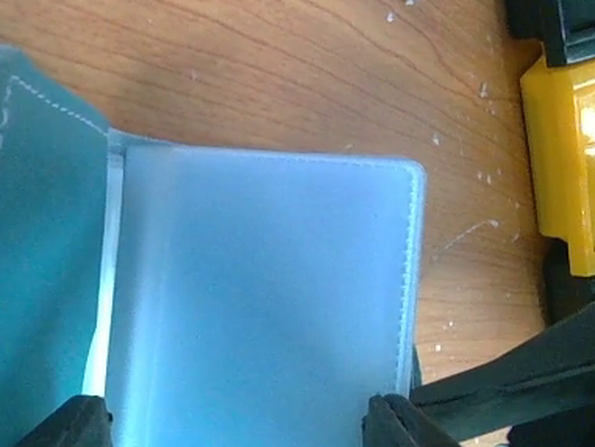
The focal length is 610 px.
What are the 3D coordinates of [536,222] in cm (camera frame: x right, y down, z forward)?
(14.1, -0.1, 38.2)

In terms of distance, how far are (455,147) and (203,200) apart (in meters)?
0.196

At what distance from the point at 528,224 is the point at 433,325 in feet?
0.412

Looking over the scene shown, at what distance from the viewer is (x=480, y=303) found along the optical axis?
0.320 meters

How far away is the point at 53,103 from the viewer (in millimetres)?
92

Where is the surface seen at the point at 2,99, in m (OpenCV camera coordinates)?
(-0.039, -0.017, 0.077)

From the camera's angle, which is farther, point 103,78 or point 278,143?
point 278,143

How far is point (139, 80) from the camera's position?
0.141 metres

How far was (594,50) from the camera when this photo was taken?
29.8cm

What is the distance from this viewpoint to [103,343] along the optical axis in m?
0.120

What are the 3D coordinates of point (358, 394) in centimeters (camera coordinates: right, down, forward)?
(1.0, 3.0, 10.9)

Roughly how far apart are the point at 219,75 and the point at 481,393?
10.0 centimetres

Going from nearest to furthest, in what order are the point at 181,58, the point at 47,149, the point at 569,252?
the point at 47,149 → the point at 181,58 → the point at 569,252

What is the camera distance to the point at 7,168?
80mm

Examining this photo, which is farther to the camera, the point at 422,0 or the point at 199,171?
the point at 422,0

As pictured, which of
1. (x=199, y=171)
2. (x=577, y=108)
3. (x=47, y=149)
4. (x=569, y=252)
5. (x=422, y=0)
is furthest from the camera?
(x=569, y=252)

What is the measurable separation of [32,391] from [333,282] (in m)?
0.052

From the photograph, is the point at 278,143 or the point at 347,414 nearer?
the point at 347,414

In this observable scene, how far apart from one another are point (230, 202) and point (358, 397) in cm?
4.1

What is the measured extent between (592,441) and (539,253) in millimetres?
260

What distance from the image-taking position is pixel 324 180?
0.108 meters

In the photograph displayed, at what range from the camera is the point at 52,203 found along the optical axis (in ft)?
0.308

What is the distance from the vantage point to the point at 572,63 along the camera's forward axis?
30.0 centimetres
